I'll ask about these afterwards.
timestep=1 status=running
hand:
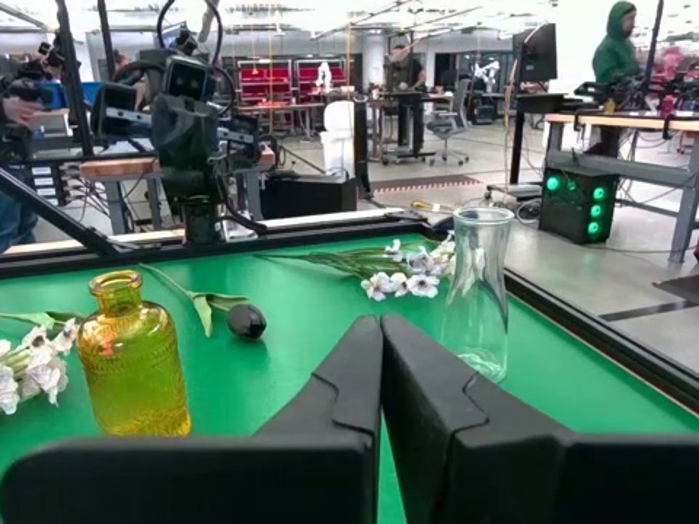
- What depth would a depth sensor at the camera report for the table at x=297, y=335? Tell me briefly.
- Close to 0.534 m.
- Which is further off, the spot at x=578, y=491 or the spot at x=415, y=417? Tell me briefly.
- Probably the spot at x=415, y=417.
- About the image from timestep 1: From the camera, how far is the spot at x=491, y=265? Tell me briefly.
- Approximately 0.390 m.
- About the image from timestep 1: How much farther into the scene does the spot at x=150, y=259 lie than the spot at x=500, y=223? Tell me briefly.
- Roughly 0.409 m farther from the camera.
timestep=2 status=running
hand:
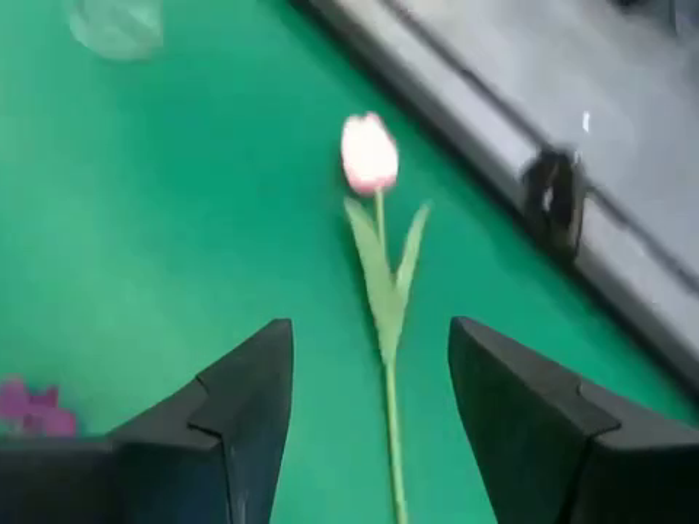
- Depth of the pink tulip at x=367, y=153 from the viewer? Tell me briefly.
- Somewhere near 0.286 m.
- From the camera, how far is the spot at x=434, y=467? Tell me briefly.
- It's roughly 0.242 m from the lens.
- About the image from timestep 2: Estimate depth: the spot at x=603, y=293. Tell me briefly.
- About 0.318 m from the camera.
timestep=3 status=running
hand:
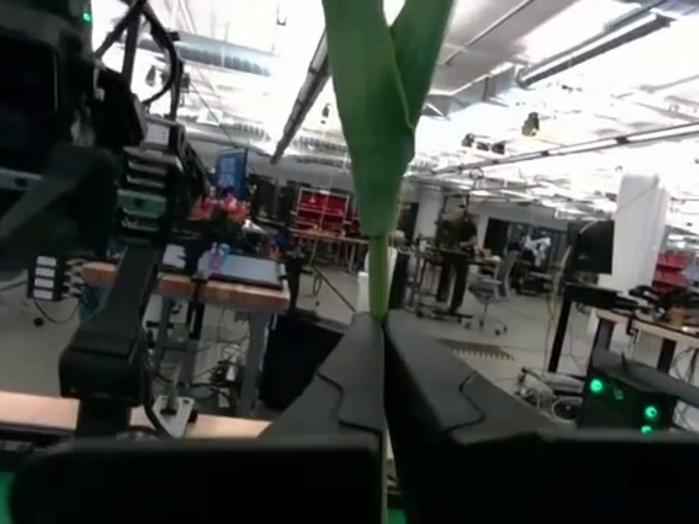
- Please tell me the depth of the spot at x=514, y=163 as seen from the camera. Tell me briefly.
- Somewhere near 5.600 m.
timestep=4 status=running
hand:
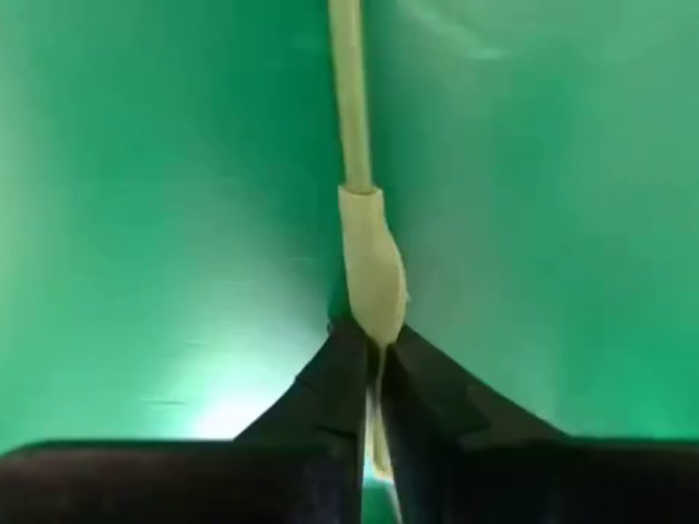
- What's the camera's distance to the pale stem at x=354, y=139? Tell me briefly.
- 0.077 m.
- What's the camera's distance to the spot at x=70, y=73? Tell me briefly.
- 0.065 m from the camera.
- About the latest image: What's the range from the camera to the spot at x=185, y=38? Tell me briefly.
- I'd say 0.065 m.
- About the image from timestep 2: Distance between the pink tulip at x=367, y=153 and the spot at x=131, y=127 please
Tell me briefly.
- approx 0.142 m
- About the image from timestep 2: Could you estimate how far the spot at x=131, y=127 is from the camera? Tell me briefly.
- 0.272 m.
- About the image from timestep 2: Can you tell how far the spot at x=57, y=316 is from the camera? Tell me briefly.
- I'd say 0.220 m.
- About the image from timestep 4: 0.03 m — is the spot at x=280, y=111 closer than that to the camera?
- Nope.
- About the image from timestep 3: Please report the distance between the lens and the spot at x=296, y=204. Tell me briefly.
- Roughly 5.385 m.
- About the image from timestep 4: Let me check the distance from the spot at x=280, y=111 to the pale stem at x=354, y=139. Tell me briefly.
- Straight line: 0.013 m.
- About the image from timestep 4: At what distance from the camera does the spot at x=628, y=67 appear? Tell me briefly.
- Roughly 0.072 m.
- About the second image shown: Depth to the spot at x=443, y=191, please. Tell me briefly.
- Its depth is about 0.318 m.
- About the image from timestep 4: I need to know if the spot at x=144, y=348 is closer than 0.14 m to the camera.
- Yep.
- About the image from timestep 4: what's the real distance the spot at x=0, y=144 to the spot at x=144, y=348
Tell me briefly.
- Roughly 0.046 m.
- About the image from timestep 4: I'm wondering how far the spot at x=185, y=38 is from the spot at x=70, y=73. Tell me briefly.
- Close to 0.018 m.
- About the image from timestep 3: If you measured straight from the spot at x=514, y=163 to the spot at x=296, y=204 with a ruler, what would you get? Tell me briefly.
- Roughly 2.599 m.
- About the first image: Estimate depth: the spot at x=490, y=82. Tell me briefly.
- Roughly 5.353 m.
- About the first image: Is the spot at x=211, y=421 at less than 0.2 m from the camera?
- Nope.
